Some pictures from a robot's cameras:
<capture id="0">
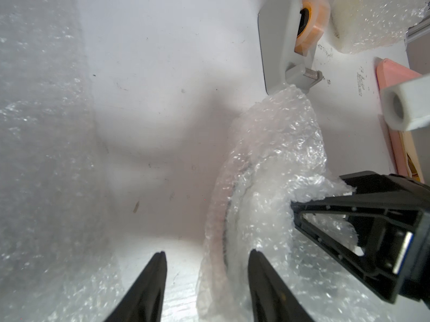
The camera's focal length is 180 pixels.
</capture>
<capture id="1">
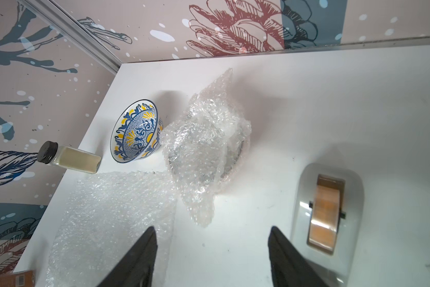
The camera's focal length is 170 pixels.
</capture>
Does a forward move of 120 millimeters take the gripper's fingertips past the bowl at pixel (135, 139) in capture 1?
No
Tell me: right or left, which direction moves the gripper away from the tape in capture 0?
Left
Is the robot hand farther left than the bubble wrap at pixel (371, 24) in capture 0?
Yes
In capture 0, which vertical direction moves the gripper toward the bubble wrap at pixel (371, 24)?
Up
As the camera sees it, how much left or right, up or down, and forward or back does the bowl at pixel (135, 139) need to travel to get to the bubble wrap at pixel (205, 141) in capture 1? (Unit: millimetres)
Right: 157 millimeters, down: 0 millimeters, back: 145 millimeters
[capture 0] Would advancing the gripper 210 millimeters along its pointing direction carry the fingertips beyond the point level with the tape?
Yes
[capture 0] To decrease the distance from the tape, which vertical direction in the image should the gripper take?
Up
